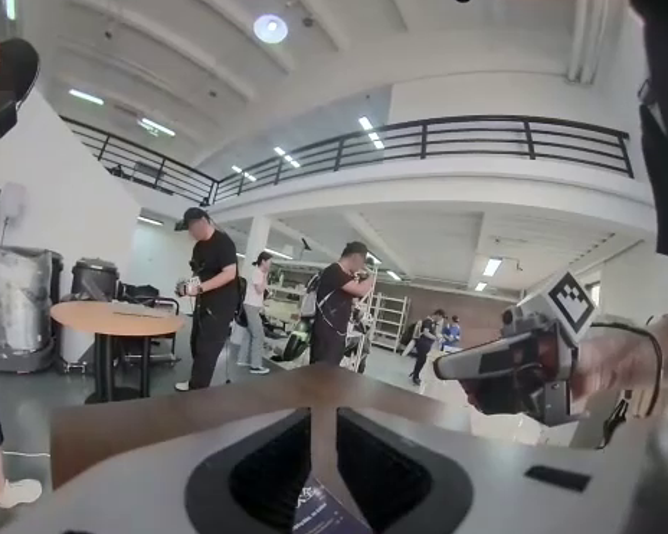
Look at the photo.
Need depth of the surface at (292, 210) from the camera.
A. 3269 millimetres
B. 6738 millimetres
A.
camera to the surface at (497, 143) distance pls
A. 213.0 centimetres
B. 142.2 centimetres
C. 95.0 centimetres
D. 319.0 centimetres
A.
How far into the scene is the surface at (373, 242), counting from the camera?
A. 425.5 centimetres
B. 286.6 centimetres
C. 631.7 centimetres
A.
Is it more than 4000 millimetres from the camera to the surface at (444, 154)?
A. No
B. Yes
A.
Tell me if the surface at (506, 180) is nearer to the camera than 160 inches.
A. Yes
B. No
A.
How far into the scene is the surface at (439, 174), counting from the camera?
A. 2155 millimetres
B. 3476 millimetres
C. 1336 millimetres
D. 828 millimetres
A.
